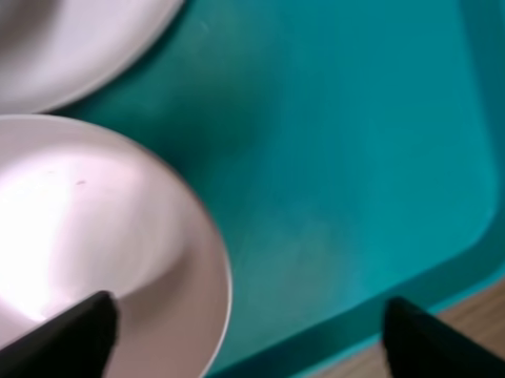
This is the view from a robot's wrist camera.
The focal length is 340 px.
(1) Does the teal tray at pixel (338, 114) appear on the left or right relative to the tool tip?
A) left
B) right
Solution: B
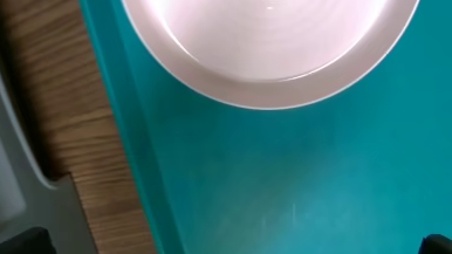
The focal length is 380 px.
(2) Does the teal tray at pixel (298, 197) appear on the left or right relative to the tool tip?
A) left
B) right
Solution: B
